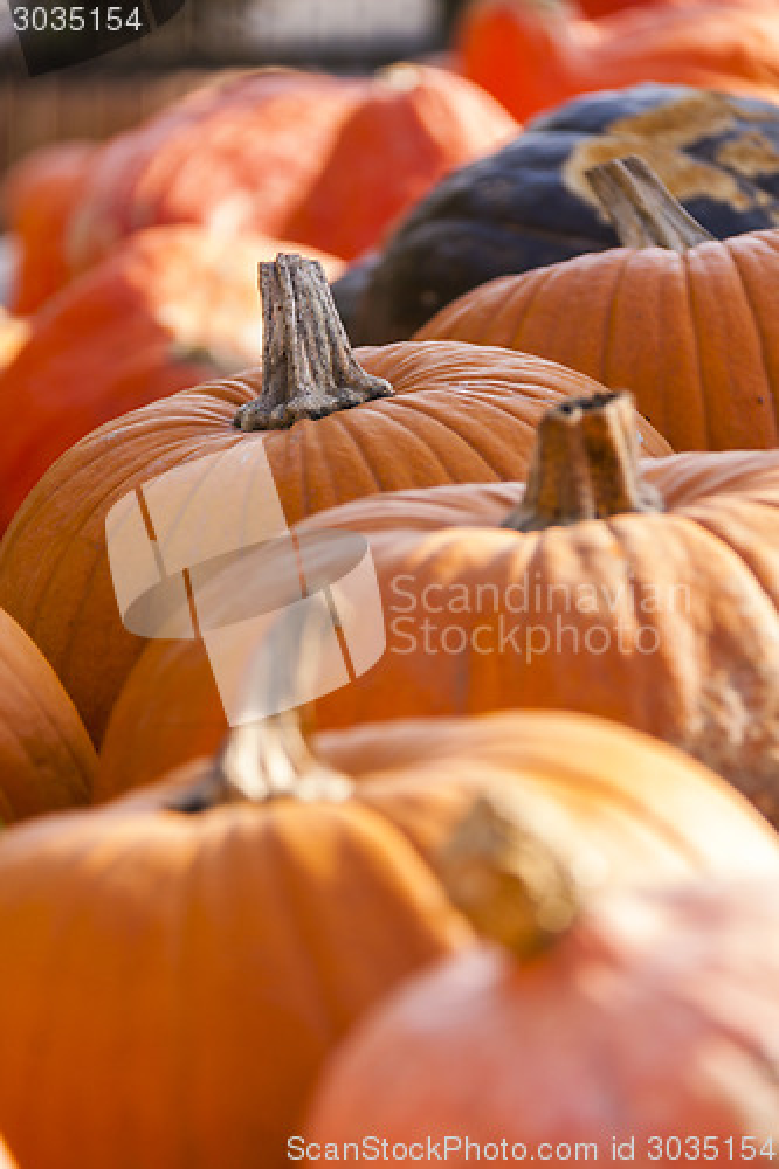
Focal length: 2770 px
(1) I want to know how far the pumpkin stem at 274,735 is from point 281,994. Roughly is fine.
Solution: 10 cm
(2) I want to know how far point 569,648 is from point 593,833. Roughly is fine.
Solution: 20 cm
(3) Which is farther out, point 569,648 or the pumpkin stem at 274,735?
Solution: point 569,648
